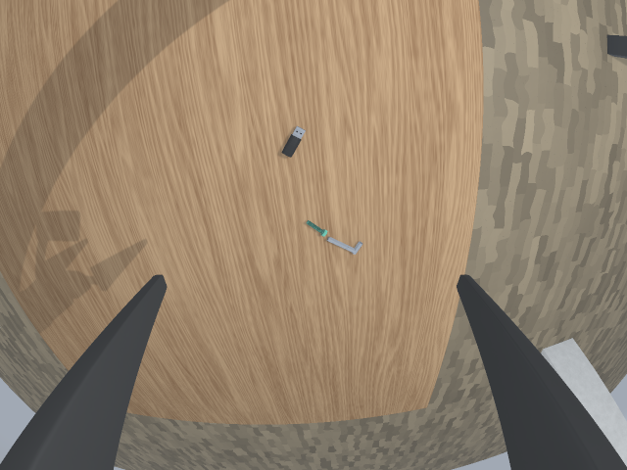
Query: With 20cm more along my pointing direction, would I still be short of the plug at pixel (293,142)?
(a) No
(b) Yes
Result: b
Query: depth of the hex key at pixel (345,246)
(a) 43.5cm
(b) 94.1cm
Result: a
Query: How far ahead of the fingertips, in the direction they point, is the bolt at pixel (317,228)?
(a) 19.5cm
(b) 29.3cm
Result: b
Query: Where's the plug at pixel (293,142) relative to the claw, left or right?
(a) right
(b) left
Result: b
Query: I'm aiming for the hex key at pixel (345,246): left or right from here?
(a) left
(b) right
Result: b
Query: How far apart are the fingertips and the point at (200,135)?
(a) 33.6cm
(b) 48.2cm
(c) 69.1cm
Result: a
